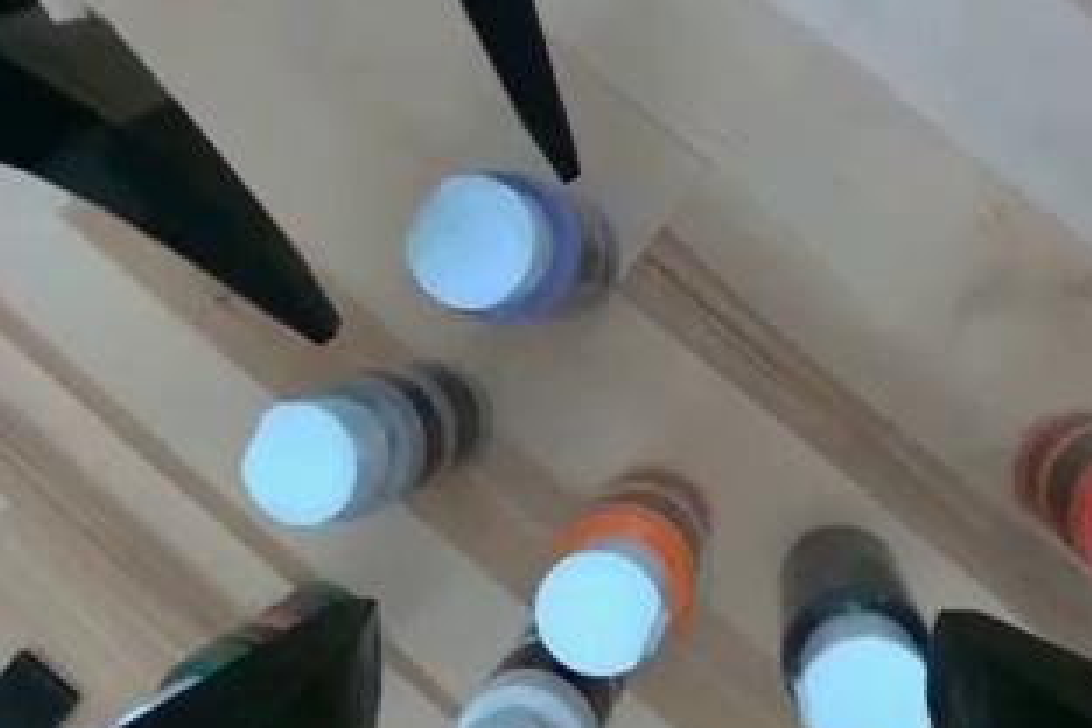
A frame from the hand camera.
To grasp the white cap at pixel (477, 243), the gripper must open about 27 mm.
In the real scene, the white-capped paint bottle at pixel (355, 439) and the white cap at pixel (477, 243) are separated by 49 mm, point to point.
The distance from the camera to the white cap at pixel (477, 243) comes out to 229 mm.
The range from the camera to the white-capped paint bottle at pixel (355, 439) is 240 mm.
